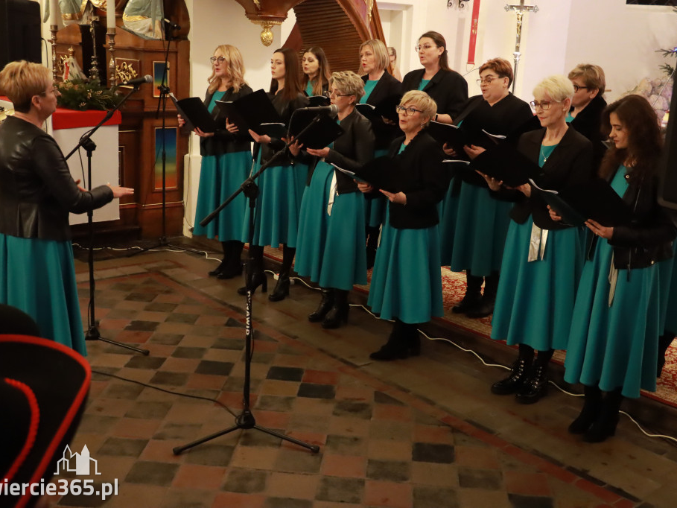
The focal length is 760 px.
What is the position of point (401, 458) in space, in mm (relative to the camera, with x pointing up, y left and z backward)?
(-989, -303, -3677)

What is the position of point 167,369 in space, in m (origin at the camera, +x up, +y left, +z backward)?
(-0.70, 1.04, -4.64)

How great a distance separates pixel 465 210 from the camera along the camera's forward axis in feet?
18.0

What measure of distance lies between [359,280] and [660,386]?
2.03m

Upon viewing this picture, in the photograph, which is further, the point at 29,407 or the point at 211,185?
the point at 211,185

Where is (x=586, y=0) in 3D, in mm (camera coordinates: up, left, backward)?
(4448, -4350, -13339)

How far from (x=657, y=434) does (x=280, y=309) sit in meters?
2.84

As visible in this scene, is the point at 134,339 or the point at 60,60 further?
the point at 60,60

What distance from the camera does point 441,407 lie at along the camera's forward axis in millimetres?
4255

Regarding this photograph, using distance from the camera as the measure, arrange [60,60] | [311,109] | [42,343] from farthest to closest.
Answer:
[60,60]
[311,109]
[42,343]

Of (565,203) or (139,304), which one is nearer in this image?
(565,203)

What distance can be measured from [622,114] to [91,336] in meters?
3.48

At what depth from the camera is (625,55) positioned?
1292 cm

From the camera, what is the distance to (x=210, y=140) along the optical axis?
6.40 metres

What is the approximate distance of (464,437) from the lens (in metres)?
3.91

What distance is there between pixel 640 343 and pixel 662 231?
548mm

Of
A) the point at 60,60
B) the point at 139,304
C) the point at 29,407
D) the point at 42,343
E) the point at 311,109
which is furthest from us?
the point at 60,60

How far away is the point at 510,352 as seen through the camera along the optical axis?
16.0 ft

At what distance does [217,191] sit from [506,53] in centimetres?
842

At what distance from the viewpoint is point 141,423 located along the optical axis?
3919mm

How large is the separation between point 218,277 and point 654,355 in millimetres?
3793

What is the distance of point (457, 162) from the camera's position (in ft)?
15.2

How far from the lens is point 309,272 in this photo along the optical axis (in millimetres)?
5562
